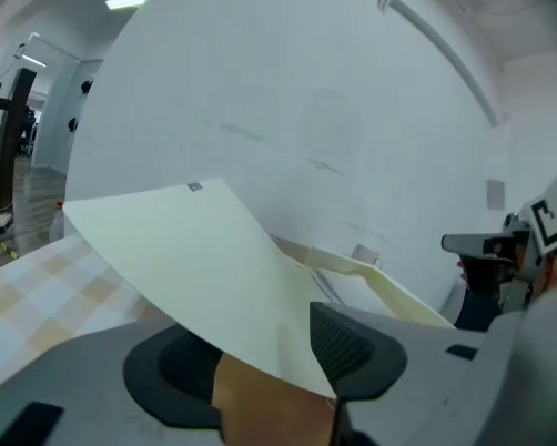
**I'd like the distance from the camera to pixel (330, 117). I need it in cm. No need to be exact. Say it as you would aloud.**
fifty-one centimetres

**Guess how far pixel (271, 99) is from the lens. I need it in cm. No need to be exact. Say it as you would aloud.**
forty-seven centimetres

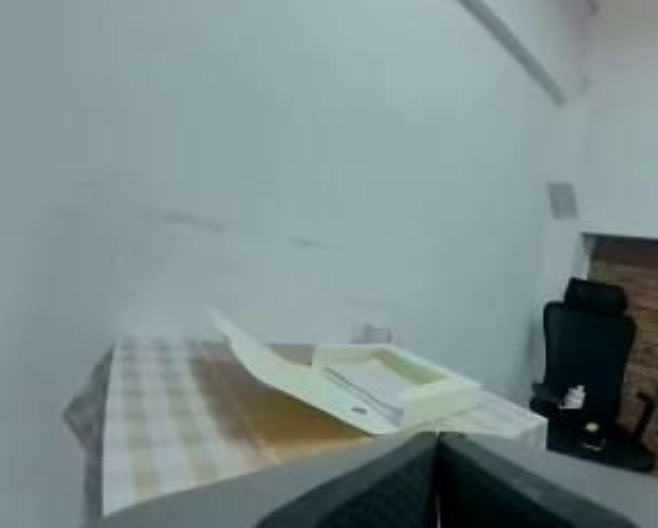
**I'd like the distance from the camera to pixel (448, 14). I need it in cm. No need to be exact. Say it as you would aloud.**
one hundred eight centimetres

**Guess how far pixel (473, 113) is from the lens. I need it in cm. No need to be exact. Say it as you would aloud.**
one hundred twenty centimetres

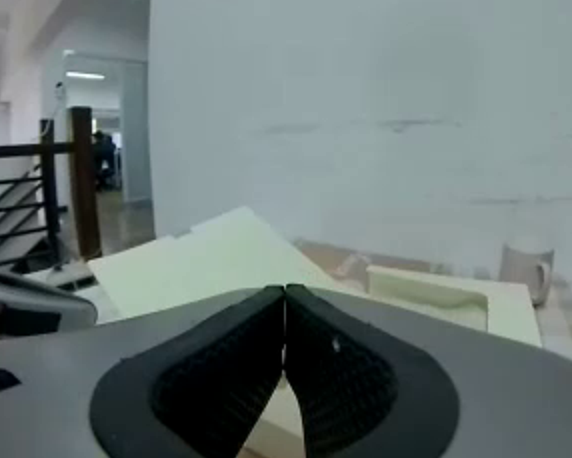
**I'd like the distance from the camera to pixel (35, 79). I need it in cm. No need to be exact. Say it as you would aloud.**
three hundred five centimetres

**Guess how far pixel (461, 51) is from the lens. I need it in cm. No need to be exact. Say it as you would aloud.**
forty-five centimetres

